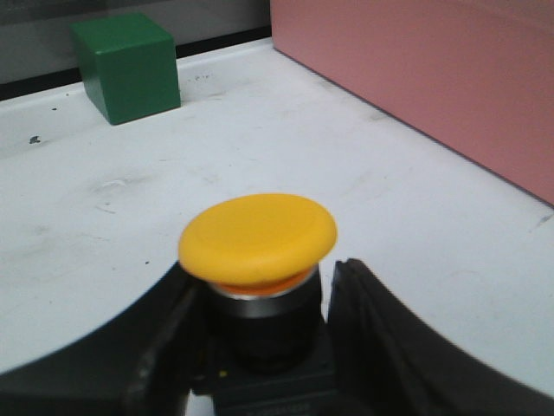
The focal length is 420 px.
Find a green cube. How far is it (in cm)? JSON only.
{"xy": [126, 65], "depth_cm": 25.4}
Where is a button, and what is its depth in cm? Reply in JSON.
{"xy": [258, 251], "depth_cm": 9.5}
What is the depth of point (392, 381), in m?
0.077
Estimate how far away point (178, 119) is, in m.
0.283
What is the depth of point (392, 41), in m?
0.264
